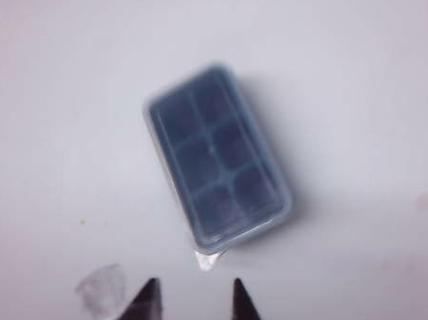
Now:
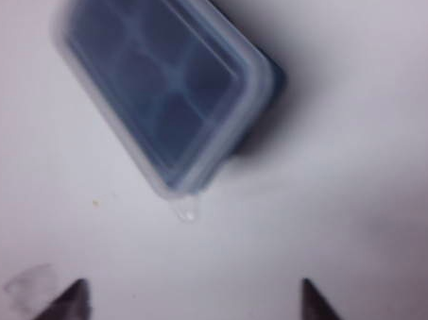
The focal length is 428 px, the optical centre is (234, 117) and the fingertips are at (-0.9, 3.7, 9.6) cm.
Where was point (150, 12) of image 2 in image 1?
[226, 130]
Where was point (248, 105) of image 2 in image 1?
[276, 220]
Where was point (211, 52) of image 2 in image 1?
[263, 176]
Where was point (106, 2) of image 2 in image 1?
[191, 104]
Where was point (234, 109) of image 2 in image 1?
[268, 219]
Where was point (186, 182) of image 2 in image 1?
[214, 247]
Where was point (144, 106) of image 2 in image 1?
[194, 183]
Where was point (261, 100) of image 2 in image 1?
[284, 220]
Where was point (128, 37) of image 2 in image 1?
[200, 134]
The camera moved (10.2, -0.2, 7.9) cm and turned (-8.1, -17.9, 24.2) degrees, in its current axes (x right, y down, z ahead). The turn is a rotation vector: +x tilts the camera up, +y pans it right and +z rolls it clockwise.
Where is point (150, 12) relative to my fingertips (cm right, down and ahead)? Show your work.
Same point in image 1: (226, 130)
Lens distortion: small
With the camera's turn undone = (226, 130) rotated by (8.1, 17.9, -24.2) degrees = (353, 43)
Shift in x = 353 - 150 = 203 px
Pixels from centre = 353 - 234 = 119 px
Depth = (focal length * move right - pixels from centre * move ahead) / shift = (428 * 10.2 - 119 * 7.9) / 203 = (4365.6 - 940.1) / 203 = 3425.5 / 203 = 16.9 cm
Right of the camera = (x - centre x) * depth / focal length = (150 - 234) * 16.9 / 428 = -3.3 cm
Down from the camera = (y - centre y) * depth / focal length = (12 - 117) * 16.9 / 428 = -4.1 cm
From the fingertips = (right, down, depth) - fingertips = (-3.3, -4.1, 16.9) - (-0.9, 3.7, 9.6) = (-2.4, -7.8, 7.3) cm
Would closing now pinch that exact spot? no
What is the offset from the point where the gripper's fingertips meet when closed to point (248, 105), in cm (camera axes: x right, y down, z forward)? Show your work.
Same point in image 1: (276, 220)
Lens distortion: small
With the camera's turn undone = (276, 220) rotated by (8.1, 17.9, -24.2) degrees = (444, 108)
Shift in x = 444 - 248 = 196 px
Pixels from centre = 444 - 234 = 210 px
Depth = (focal length * move right - pixels from centre * move ahead) / shift = (428 * 10.2 - 210 * 7.9) / 196 = (4365.6 - 1659) / 196 = 2706.6 / 196 = 13.8 cm
Right of the camera = (x - centre x) * depth / focal length = (248 - 234) * 13.8 / 428 = 0.5 cm
Down from the camera = (y - centre y) * depth / focal length = (105 - 117) * 13.8 / 428 = -0.4 cm
From the fingertips = (right, down, depth) - fingertips = (0.5, -0.4, 13.8) - (-0.9, 3.7, 9.6) = (1.4, -4.1, 4.2) cm
Would closing now pinch that exact spot? no
